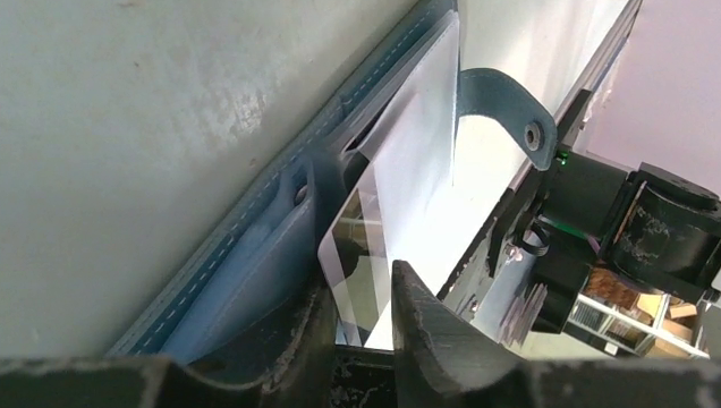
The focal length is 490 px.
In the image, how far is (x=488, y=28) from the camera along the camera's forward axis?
0.623ft

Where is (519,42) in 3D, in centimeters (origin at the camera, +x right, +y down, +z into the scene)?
(7.6, -7.7, 23.3)

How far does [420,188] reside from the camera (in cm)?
18.1

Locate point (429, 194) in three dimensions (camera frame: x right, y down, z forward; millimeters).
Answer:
(28, -4, 197)

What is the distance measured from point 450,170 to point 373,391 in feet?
0.357

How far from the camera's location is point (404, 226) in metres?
0.179

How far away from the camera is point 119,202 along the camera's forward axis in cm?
8.0

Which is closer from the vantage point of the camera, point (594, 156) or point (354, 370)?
point (354, 370)

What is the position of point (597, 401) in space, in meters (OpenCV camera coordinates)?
(0.015, 0.013, 0.031)

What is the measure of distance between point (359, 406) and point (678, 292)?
32.5 cm

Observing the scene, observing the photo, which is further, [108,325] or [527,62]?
[527,62]

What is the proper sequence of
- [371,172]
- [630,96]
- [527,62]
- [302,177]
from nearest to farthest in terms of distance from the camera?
1. [302,177]
2. [371,172]
3. [527,62]
4. [630,96]

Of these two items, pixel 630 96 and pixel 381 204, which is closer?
pixel 381 204

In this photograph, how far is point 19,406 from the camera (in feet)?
0.104

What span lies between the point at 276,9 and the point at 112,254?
0.053m

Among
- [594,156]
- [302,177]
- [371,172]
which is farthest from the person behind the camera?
[594,156]

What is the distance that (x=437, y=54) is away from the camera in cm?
14.4

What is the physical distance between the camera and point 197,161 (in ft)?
0.298

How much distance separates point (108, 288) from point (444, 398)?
0.215 ft

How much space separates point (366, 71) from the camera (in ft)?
0.405

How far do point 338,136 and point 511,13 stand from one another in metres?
0.133

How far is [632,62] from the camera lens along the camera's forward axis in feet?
2.082

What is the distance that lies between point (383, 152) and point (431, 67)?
3.1 cm
